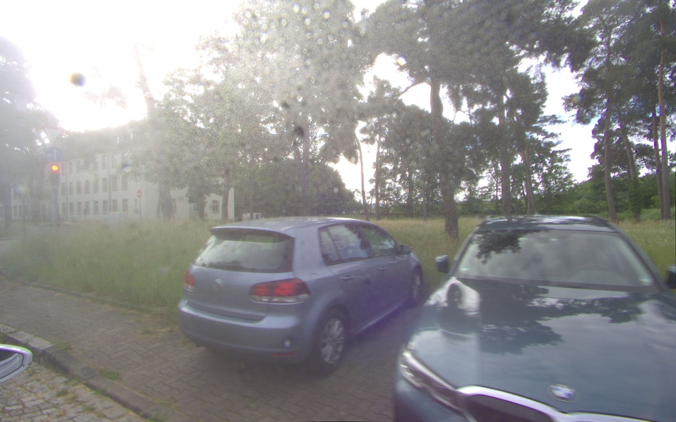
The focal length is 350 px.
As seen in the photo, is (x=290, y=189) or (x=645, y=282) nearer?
(x=645, y=282)

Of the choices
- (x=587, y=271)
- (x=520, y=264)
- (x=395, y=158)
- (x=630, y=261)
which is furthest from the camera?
(x=395, y=158)

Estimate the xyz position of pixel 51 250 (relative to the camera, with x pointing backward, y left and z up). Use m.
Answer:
(-8.94, 7.42, -0.81)

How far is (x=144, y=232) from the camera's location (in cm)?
762

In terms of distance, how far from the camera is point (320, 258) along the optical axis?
11.1 ft

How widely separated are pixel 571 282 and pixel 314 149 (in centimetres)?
2203

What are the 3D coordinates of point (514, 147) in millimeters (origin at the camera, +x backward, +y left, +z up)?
(-10482, -5346, 2054)

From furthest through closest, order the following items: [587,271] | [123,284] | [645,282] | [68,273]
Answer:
1. [68,273]
2. [123,284]
3. [587,271]
4. [645,282]

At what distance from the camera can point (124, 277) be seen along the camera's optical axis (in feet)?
20.8

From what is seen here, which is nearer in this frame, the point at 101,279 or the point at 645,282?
the point at 645,282

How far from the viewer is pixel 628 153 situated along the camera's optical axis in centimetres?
3956

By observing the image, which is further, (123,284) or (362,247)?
(123,284)

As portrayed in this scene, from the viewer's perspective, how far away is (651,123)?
40633 millimetres

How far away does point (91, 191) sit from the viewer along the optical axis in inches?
2311

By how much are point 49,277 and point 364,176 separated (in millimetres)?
32198

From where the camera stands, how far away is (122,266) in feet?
21.4

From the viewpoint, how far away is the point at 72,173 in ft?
204

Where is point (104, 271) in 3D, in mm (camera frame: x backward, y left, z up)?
(-6267, 4244, -941)

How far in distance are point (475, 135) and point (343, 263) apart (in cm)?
623

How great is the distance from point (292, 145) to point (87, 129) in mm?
10845

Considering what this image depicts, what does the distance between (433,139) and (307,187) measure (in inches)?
448

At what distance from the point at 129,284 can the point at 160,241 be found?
1090 mm

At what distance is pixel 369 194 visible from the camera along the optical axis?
54.3m
